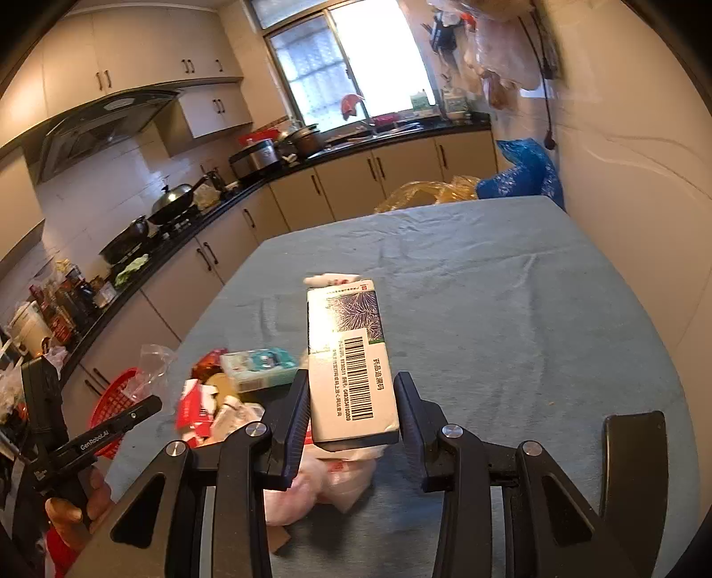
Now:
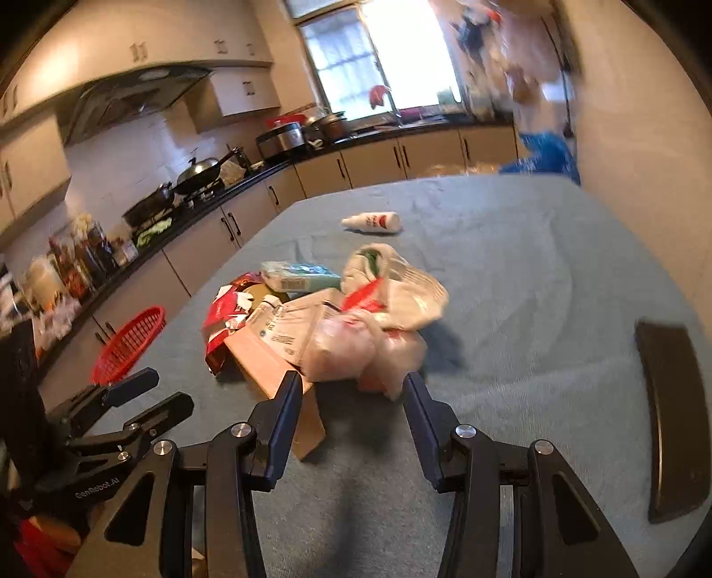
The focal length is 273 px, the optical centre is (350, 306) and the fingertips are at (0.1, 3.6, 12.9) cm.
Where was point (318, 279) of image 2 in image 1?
[276, 376]
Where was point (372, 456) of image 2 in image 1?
[329, 556]
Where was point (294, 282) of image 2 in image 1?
[251, 383]
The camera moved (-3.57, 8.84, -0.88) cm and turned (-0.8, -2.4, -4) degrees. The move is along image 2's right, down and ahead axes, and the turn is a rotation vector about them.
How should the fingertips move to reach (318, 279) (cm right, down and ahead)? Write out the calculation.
Match in image 1: (276, 376)
Lens distortion: small
Without the rotation = (276, 376) rotated by (0.8, 2.4, 4) degrees = (284, 366)
Shift in y = 366 - 279 = 87 px
Pixels from centre = 366 - 306 = 60 px
Depth = (focal length * move down - pixels from centre * move ahead) / shift = (273 * 8.84 - 60 * (-0.88)) / 87 = (2413.32 - (-52.8)) / 87 = 2466.12 / 87 = 28.3 cm
Right of the camera = (x - centre x) * depth / focal length = (318 - 350) * 28.3 / 273 = -3.3 cm
Down from the camera = (y - centre y) * depth / focal length = (279 - 306) * 28.3 / 273 = -2.8 cm
Offset = (right, down, depth) - fingertips = (-3.3, -2.8, 28.3) - (0.1, 3.6, 12.9) = (-3.4, -6.4, 15.4) cm
Between the fingers? no
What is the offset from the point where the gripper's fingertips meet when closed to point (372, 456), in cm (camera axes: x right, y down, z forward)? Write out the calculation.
Match in image 1: (329, 556)
Lens distortion: too large to triangulate
Depth by eye: about 14.8 cm
Right of the camera: about 1.3 cm
Down from the camera: about 9.1 cm
Offset = (right, down, depth) - fingertips = (1.3, 9.1, 14.8) - (0.1, 3.6, 12.9) = (1.2, 5.5, 1.9) cm
Between the fingers? no
